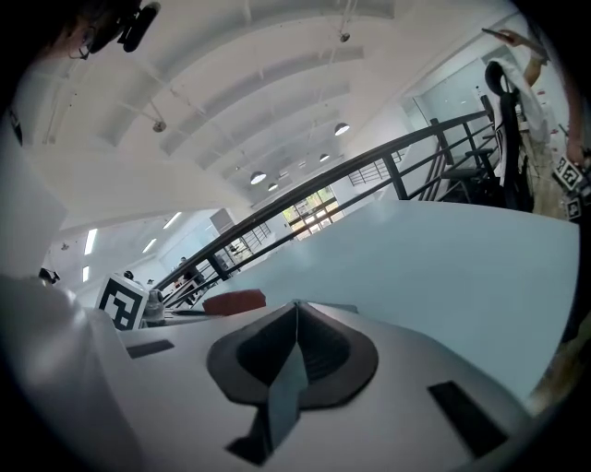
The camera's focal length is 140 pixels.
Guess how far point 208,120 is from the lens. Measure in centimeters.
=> 233.9 centimeters
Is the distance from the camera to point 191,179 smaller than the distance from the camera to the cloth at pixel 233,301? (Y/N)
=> N
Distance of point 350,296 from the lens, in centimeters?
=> 22.7 centimeters
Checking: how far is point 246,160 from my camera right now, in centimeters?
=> 450.8 centimeters
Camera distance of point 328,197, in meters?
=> 7.186 meters
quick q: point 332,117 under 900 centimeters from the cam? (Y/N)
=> Y
